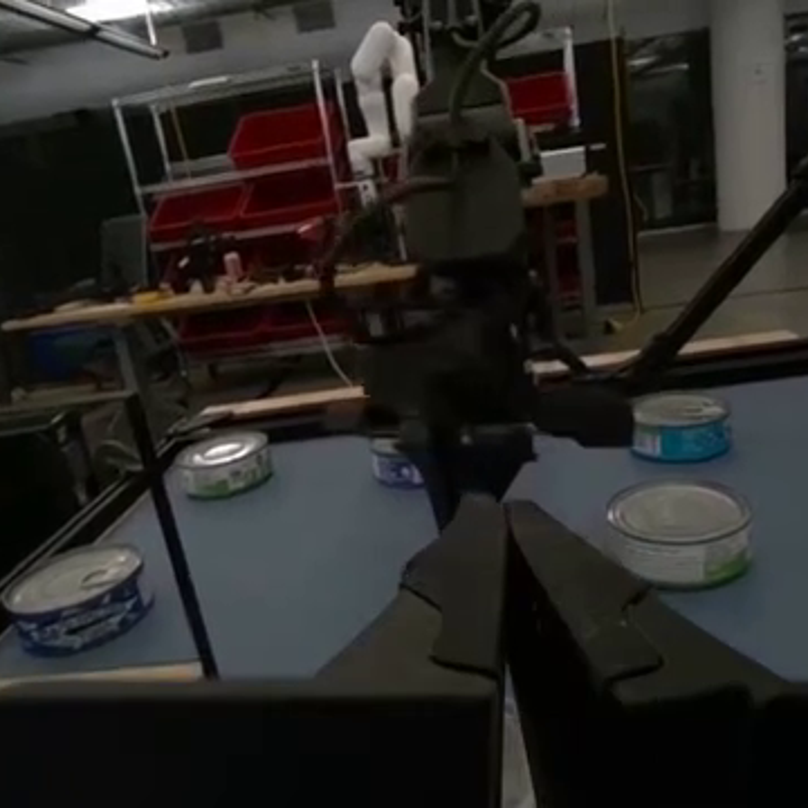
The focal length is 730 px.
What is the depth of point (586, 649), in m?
0.065
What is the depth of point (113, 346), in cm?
360.7
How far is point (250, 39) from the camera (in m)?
4.470
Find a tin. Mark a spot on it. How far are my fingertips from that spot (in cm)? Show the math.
Where the fingertips would meet: pixel (514, 537), depth ≈ 11.0 cm
Tin: pixel (678, 524), depth ≈ 42.9 cm
Forward = object depth - fingertip depth = 42.9 - 11.0 = 31.9 cm
Right of the fingertips ≈ 12.7 cm
Down from the fingertips ≈ 4.8 cm
Total distance = sqrt(forward^2 + right^2 + down^2) = sqrt(31.9^2 + 12.7^2 + 4.8^2) = 34.7 cm
